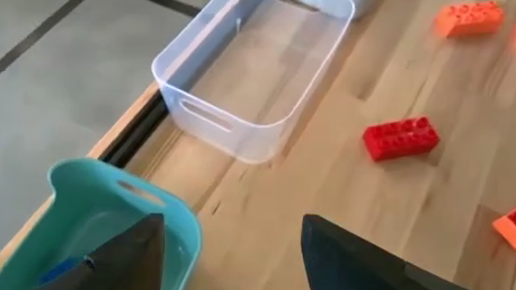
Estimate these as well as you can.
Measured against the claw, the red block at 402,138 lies right.
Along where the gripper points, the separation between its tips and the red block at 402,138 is 26 cm.
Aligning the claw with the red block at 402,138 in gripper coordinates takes 19 cm to the right and 4 cm down.
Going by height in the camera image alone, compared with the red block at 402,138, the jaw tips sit lower.
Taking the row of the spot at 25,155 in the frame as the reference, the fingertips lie below it.
